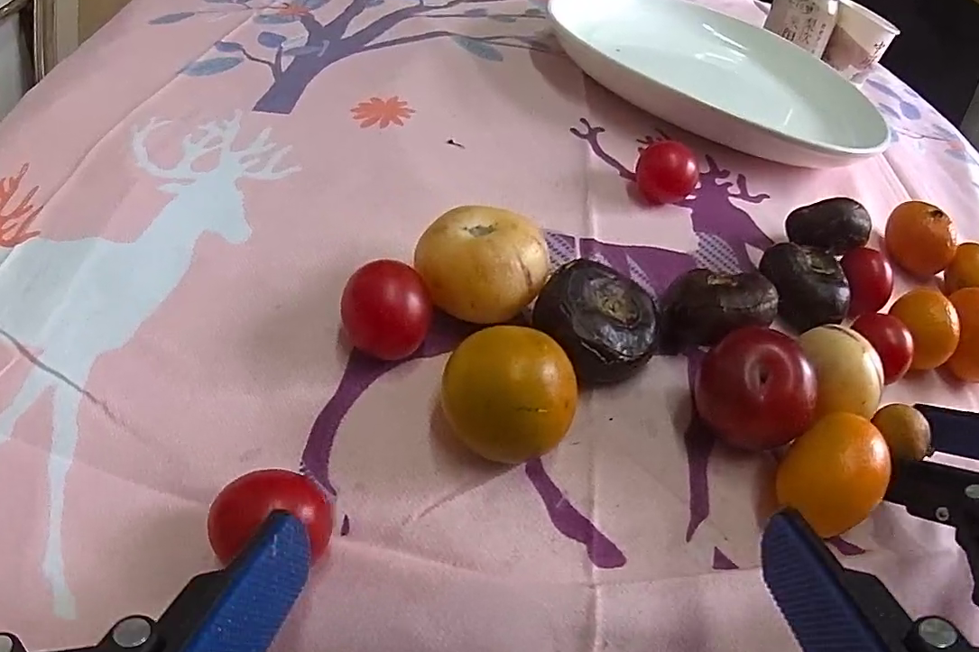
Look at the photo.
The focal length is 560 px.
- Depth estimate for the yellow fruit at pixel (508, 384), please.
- Around 138mm.
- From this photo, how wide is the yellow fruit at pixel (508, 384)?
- Around 36mm.
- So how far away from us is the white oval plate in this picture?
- Around 362mm.
